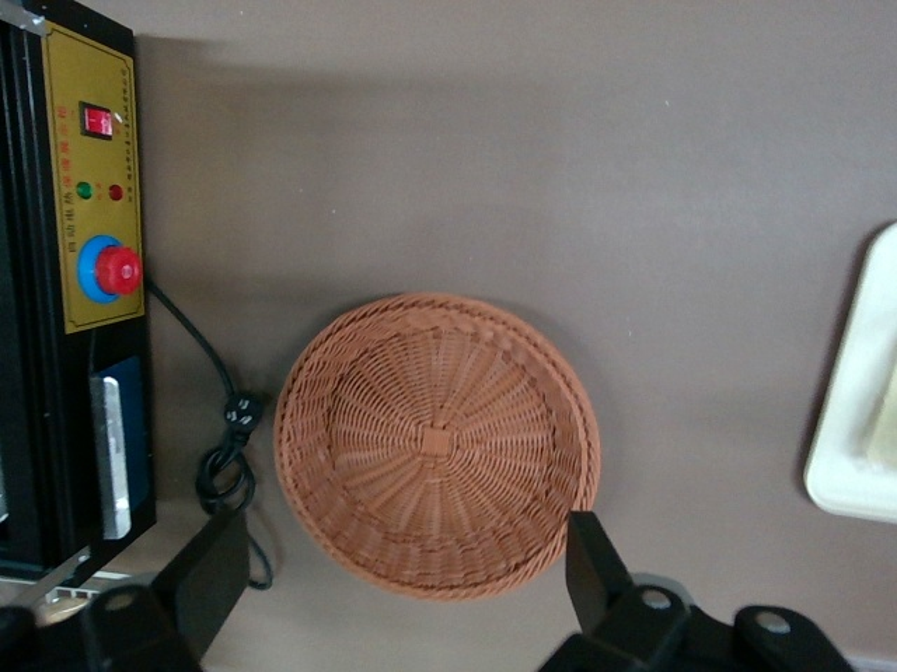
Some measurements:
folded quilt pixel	folded quilt not found
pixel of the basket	column 437, row 444
